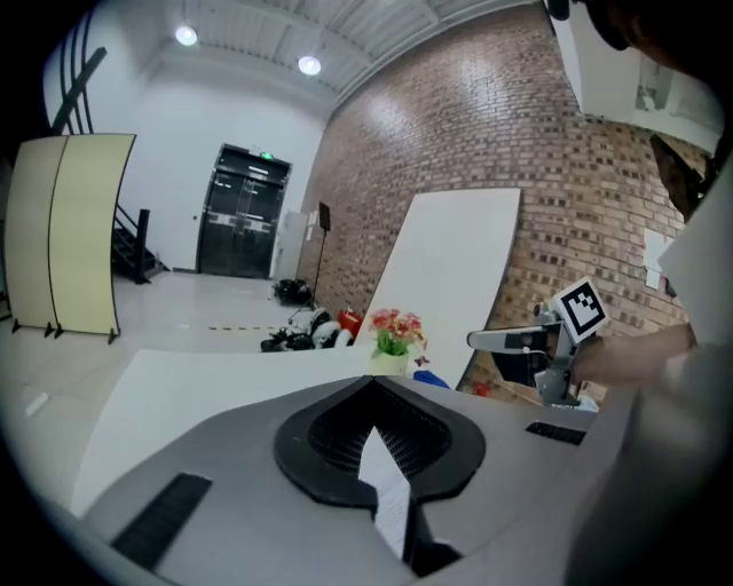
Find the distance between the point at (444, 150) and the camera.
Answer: 125.4 cm
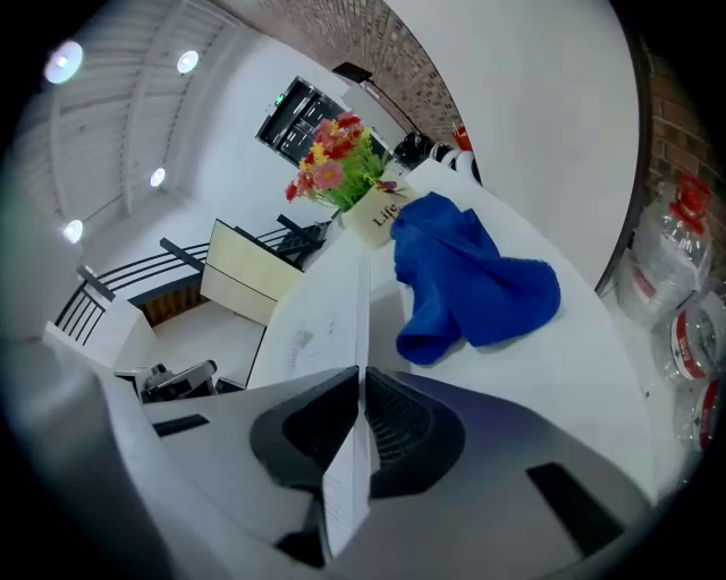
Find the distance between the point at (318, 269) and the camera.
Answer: 48.7 cm
